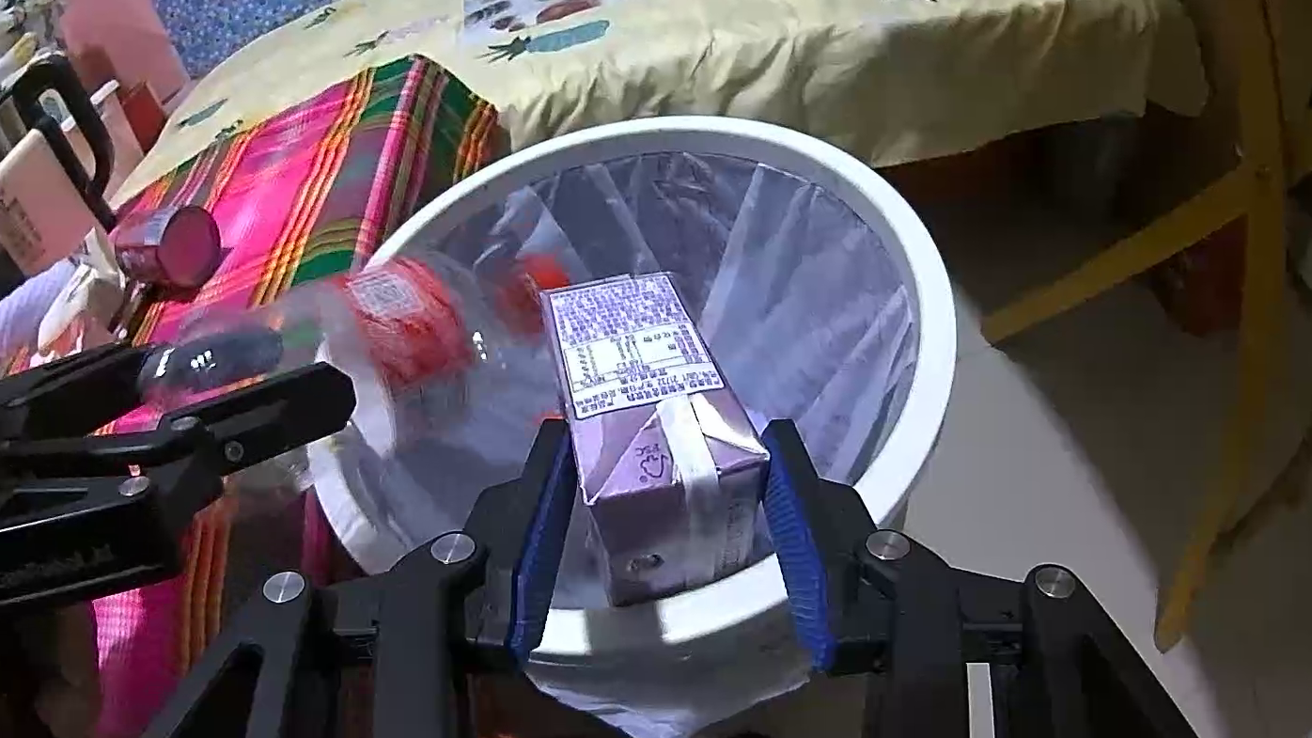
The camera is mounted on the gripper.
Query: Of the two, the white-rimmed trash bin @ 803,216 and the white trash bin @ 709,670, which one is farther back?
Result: The white-rimmed trash bin
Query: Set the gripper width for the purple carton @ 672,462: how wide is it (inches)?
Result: 1.4 inches
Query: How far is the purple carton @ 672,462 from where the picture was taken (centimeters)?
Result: 10.6 centimeters
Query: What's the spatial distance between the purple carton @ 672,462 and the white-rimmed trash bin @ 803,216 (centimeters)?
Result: 17.4 centimeters
